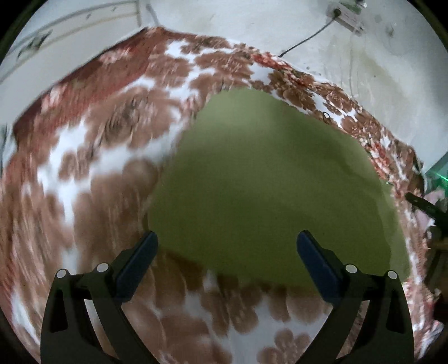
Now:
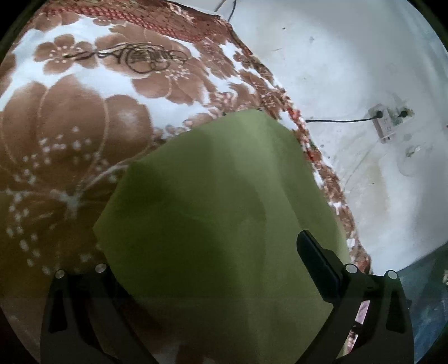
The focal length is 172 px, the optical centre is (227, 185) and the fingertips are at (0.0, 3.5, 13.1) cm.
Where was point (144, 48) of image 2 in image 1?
[116, 117]
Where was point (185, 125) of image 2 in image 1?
[172, 149]
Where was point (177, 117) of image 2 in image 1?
[165, 147]
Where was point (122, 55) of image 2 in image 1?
[108, 134]
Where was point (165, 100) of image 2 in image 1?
[152, 141]
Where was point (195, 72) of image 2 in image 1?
[159, 101]
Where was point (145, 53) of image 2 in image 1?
[119, 121]
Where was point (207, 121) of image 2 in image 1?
[185, 134]
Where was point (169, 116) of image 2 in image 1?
[160, 150]
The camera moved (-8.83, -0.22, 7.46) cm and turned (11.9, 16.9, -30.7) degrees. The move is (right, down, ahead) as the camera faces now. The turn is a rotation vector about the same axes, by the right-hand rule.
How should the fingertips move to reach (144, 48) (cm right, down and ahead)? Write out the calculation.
In image 1: (116, 117)
Lens distortion: too large to triangulate
Depth by eye ≈ 17.0 cm
Right of the camera ≈ -12.1 cm
Down from the camera ≈ -20.0 cm
Offset = (right, down, depth) − fingertips = (-12.1, -20.0, 17.0) − (0.0, 3.5, 13.1) = (-12.1, -23.5, 3.9) cm
Between the fingers? no
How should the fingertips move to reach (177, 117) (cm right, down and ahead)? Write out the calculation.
In image 1: (165, 147)
Lens distortion: small
With the camera's turn undone = (165, 147) rotated by (-11.9, -16.9, 30.7) degrees = (129, 136)
Shift in x = 129 − 177 = -48 px
Pixels from centre = 129 − 227 = -98 px
Depth = (focal length × move right − pixels from centre × move ahead) / shift = (172 × (-8.83) − (-98) × 7.46) / (-48) = (-1518.76 − (-731.08)) / (-48) = -787.68 / (-48) = 16.4 cm
Right of the camera ≈ -5.2 cm
Down from the camera ≈ -7.1 cm
Offset = (right, down, depth) − fingertips = (-5.2, -7.1, 16.4) − (0.0, 3.5, 13.1) = (-5.2, -10.6, 3.3) cm
Between the fingers? no
